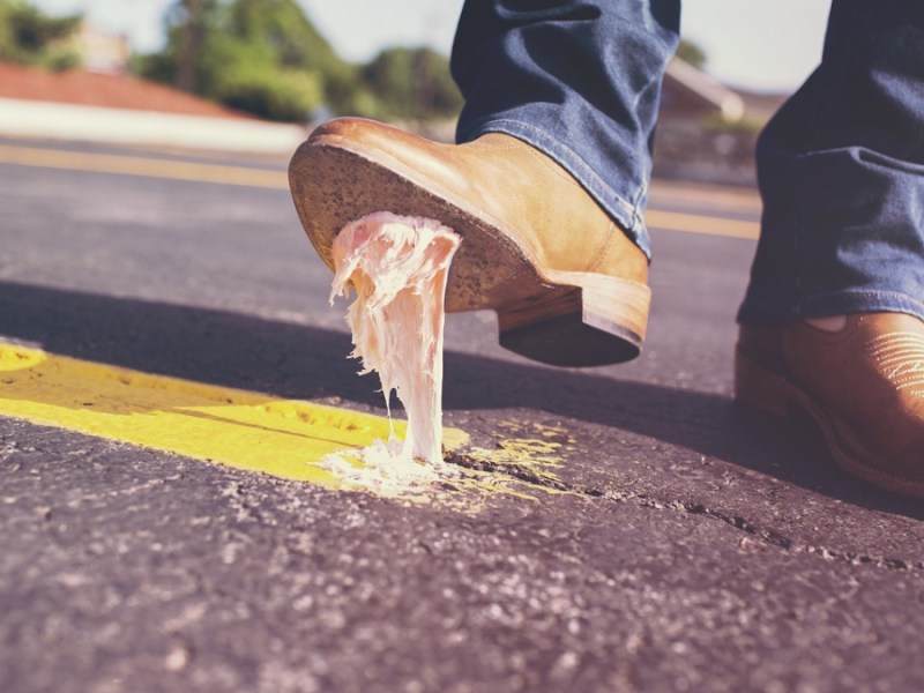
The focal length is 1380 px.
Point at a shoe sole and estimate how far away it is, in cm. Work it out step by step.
Pixel: (476, 263)
Endpoints: (292, 159), (639, 350)
Span in the image = √((639 - 292)² + (350 - 159)²) = 396 px
Physical span ≈ 24.8 cm
Distance from the camera = focal length × physical span / span in the image = 1380 × 24.8 / 396 = 86.4 cm
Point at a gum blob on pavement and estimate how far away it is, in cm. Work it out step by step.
Pixel: (400, 325)
Endpoints: (388, 214), (411, 479)
Span in the image = √((411 - 388)² + (479 - 214)²) = 266 px
Physical span ≈ 16.2 cm
Distance from the camera = focal length × physical span / span in the image = 1380 × 16.2 / 266 = 84.0 cm
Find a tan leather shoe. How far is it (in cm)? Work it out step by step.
Pixel: (497, 225)
Endpoints: (310, 139), (646, 319)
Span in the image = √((646 - 310)² + (319 - 139)²) = 381 px
Physical span ≈ 24.1 cm
Distance from the camera = focal length × physical span / span in the image = 1380 × 24.1 / 381 = 87.3 cm
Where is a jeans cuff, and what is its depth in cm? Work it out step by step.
Pixel: (578, 169)
Endpoints: (485, 118), (649, 238)
Span in the image = √((649 - 485)² + (238 - 118)²) = 203 px
Physical span ≈ 13.8 cm
Distance from the camera = focal length × physical span / span in the image = 1380 × 13.8 / 203 = 93.8 cm
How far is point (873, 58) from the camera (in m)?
0.950
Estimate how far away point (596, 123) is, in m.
0.954
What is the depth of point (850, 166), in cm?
96.1
